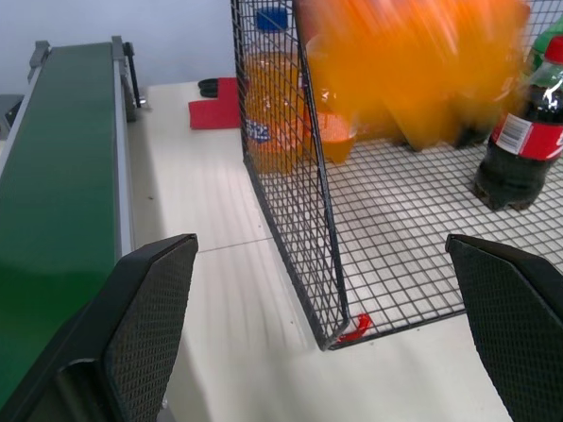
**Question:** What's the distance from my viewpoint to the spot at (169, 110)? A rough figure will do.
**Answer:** Roughly 55 cm from the viewpoint.

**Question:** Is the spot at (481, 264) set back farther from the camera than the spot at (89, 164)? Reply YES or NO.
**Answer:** NO

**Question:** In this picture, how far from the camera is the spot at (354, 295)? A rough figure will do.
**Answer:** Roughly 30 cm.

